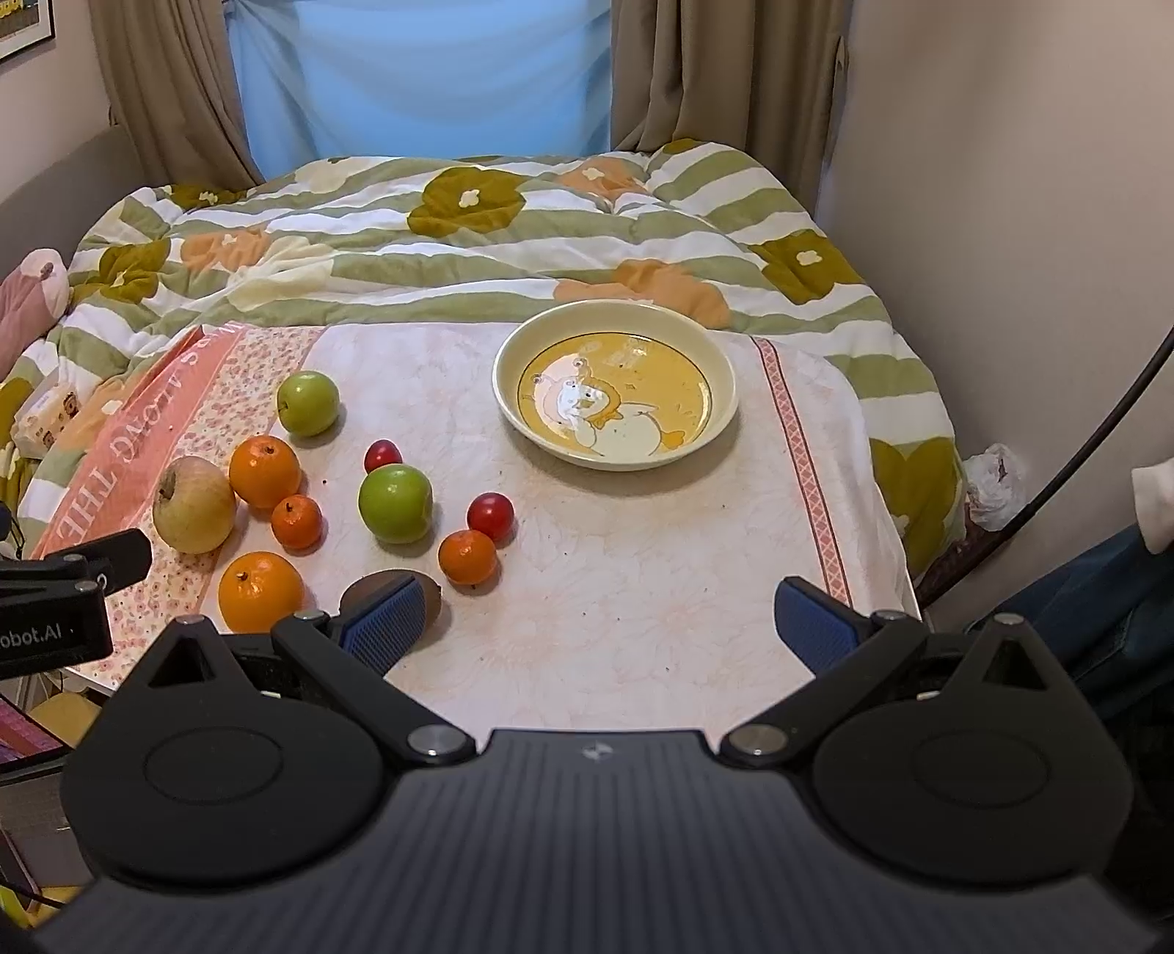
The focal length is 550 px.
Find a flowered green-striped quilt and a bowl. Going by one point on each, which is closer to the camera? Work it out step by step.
Flowered green-striped quilt: pixel (690, 227), depth ≈ 96.3 cm
Bowl: pixel (613, 385), depth ≈ 46.4 cm
Comparison: 46.4 < 96.3
Answer: bowl
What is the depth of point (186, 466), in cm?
31.5
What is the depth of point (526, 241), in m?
0.940
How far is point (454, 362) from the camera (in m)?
0.486
